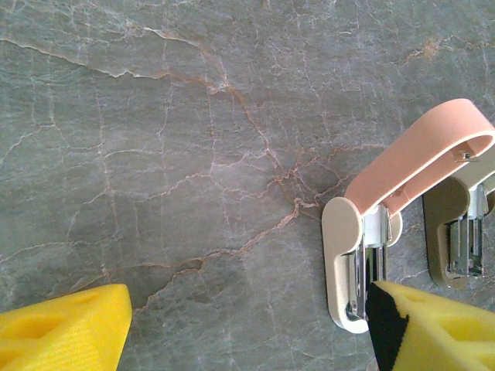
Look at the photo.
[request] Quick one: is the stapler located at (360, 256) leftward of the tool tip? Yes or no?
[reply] no
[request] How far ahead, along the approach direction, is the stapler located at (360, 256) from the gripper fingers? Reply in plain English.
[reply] Depth-wise, along the approach, the stapler located at (360, 256) lies in front of the fingers by 0.042 metres.
